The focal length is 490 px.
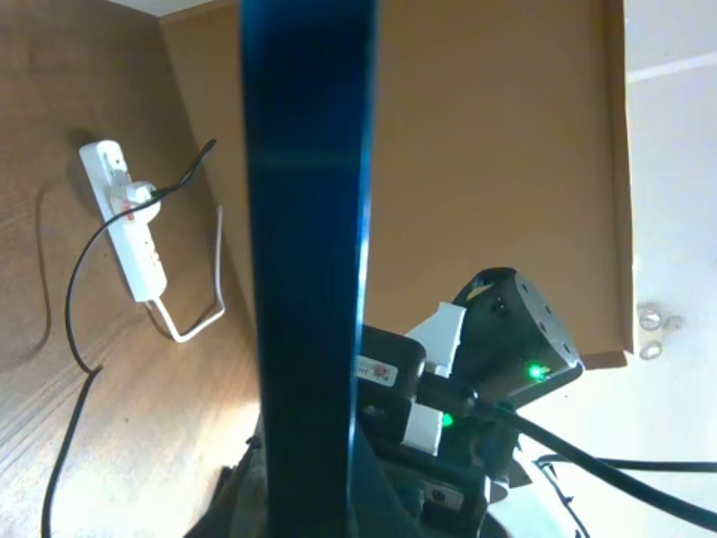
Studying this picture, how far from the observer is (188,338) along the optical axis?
745 mm

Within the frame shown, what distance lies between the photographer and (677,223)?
6.789ft

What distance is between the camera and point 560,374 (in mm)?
254

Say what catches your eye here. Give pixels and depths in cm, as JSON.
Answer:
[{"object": "phone", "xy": [306, 254], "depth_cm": 4.7}]

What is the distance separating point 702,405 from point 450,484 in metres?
2.732

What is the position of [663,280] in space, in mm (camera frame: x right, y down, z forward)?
(1318, 48, 2179)

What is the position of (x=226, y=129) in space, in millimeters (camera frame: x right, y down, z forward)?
(-261, -276, 940)

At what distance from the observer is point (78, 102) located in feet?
1.874

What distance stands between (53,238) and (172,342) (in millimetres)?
257

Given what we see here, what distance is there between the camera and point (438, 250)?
0.976 meters

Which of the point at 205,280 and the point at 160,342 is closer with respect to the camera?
the point at 160,342

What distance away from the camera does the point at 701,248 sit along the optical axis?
6.964 ft

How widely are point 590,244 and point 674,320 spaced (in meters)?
1.623

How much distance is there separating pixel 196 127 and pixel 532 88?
2.083 feet

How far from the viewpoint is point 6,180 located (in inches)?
17.03

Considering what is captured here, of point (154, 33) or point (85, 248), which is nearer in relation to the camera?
point (85, 248)

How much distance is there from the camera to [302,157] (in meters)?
0.043

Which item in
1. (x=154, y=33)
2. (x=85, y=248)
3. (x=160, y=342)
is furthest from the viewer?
(x=154, y=33)
